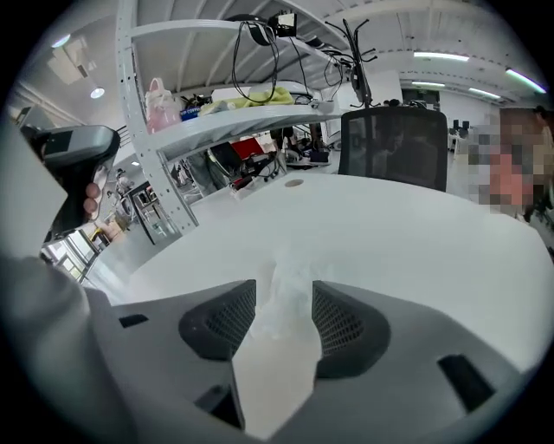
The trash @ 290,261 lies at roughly 167 millimetres from the camera.
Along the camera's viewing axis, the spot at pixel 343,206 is 234 millimetres out.
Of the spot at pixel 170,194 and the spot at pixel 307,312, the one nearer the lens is the spot at pixel 307,312.
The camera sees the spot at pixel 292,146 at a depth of 1088 millimetres.
